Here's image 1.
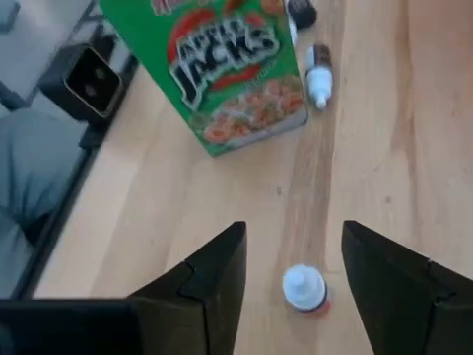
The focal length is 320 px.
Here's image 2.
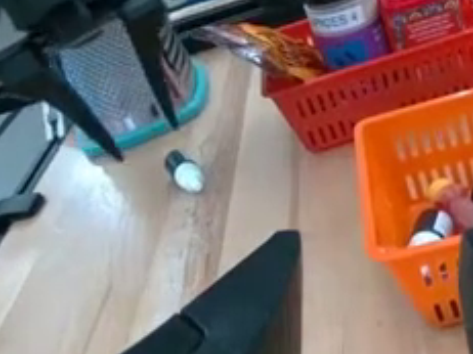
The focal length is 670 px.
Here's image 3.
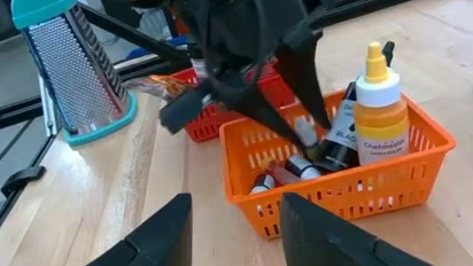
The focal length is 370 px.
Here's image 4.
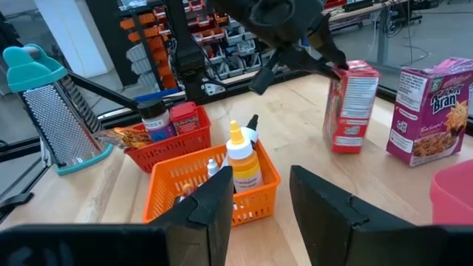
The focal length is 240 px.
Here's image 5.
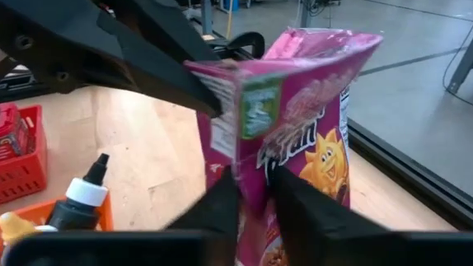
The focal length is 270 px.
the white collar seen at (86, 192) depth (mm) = 198
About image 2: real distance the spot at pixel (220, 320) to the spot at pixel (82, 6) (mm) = 361
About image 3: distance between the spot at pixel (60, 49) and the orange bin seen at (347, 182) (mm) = 417
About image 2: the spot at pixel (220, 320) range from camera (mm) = 74
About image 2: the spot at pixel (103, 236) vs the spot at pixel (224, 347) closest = spot at pixel (224, 347)
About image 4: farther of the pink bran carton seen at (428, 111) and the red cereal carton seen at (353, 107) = red cereal carton
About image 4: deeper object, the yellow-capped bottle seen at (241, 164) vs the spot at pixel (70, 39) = spot at pixel (70, 39)
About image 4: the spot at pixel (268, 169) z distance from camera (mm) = 286
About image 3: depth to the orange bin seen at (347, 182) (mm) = 255
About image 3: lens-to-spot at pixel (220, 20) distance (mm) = 252
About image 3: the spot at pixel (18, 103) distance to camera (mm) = 734
